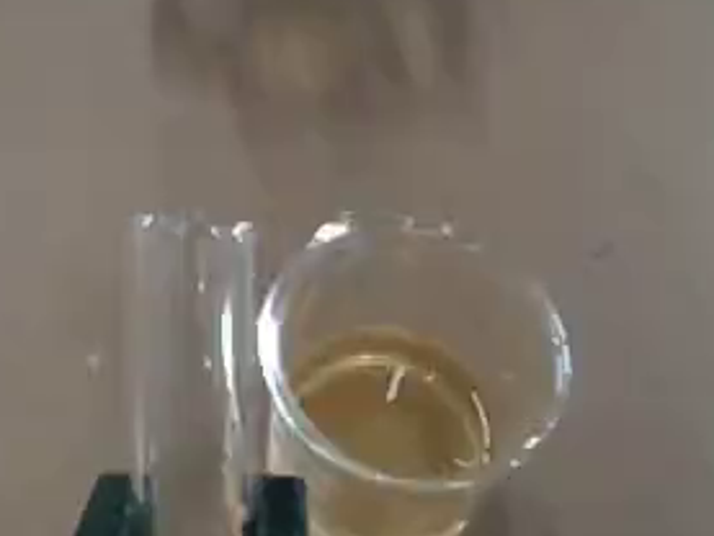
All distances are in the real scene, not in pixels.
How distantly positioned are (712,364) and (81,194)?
245 mm

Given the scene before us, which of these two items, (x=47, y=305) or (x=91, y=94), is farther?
(x=91, y=94)

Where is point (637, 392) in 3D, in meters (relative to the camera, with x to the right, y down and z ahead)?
(0.098, 0.044, 0.368)

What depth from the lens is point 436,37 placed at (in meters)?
0.449

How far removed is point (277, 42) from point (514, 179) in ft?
0.394

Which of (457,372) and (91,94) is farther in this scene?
(91,94)

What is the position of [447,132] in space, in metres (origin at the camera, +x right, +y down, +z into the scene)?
(0.037, -0.057, 0.421)

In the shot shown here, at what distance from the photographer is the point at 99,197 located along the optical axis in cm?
38.6

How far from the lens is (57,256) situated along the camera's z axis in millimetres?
371

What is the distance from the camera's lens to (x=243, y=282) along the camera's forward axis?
0.146 m

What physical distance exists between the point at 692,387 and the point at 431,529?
130mm

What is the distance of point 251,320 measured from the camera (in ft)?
0.487

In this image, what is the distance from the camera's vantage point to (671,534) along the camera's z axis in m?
0.344

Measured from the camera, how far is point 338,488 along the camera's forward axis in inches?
10.18

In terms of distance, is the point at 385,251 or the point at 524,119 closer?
the point at 385,251

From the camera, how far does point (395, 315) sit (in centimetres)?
30.2

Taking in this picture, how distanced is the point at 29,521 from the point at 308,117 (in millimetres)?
195
